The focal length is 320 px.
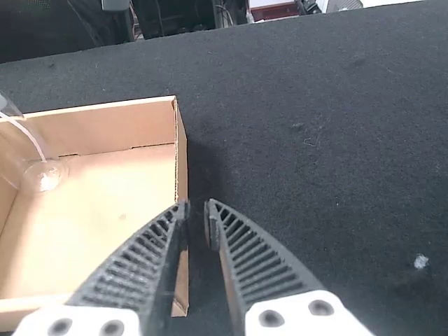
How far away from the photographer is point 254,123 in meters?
0.291

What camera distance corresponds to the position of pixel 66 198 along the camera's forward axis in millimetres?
266

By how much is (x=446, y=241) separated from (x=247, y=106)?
19.0 centimetres

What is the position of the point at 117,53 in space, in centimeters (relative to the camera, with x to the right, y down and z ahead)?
(-12.3, -13.2, 38.5)

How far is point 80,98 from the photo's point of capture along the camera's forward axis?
34.4cm

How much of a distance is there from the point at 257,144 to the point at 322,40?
6.36 inches

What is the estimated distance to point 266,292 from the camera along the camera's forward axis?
88mm

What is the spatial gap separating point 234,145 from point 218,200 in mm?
56

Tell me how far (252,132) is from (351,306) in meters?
0.155

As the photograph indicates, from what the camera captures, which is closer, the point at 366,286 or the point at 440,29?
the point at 366,286

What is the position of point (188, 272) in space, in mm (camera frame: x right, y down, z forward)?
(-22, 75, 219)

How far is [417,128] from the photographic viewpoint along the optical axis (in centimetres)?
26.6

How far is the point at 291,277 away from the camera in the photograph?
92 mm

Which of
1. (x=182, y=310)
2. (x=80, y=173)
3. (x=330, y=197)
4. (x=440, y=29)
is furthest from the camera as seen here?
(x=440, y=29)

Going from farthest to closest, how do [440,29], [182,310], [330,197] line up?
[440,29] > [330,197] > [182,310]

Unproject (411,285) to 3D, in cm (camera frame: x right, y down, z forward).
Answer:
(11.8, 7.5, 19.6)

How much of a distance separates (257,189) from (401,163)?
114mm

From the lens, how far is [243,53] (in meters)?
0.355

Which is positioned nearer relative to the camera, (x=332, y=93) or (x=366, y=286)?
(x=366, y=286)

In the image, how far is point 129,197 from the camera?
10.22 inches

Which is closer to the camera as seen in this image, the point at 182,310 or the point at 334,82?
the point at 182,310

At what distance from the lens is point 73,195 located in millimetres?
267

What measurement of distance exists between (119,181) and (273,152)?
0.439 feet
